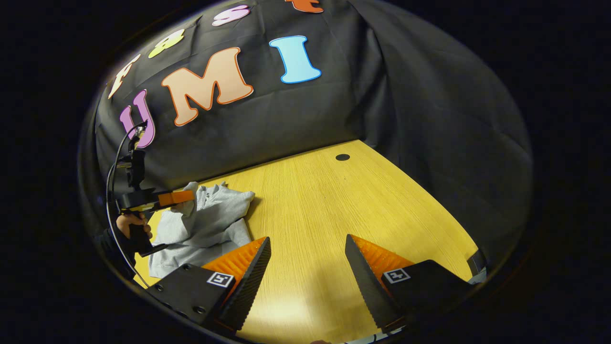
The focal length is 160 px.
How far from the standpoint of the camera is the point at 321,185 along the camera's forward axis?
455mm

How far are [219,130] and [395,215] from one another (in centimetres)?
70.9

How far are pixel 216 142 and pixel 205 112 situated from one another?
167 millimetres

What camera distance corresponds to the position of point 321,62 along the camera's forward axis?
0.466 metres

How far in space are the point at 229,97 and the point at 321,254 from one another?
67.5 cm

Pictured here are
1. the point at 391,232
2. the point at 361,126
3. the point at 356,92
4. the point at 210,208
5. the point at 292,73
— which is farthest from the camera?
the point at 361,126

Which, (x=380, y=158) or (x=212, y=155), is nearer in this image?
(x=380, y=158)

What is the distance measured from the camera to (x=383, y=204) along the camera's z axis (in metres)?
0.332

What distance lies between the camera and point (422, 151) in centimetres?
55.8

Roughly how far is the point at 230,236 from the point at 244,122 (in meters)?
0.492

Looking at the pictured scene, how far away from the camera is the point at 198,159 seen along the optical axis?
1.955 feet

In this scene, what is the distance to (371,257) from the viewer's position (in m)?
0.094

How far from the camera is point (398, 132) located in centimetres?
66.4

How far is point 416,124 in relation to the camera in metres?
0.522

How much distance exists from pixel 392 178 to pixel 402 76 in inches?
21.00

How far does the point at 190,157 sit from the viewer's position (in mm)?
576

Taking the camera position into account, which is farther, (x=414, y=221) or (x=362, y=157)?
(x=362, y=157)

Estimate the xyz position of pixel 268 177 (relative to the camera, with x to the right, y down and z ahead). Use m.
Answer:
(-0.140, 0.008, 0.562)

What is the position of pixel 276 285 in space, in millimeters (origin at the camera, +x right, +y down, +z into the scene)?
(-55, 231, 211)

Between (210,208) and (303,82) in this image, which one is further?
(303,82)

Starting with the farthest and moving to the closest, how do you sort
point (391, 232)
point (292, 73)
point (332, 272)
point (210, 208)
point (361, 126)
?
point (361, 126)
point (292, 73)
point (210, 208)
point (391, 232)
point (332, 272)

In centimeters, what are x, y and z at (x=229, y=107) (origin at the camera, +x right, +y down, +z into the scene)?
(-31.3, -32.0, 51.0)

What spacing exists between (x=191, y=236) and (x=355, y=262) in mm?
407
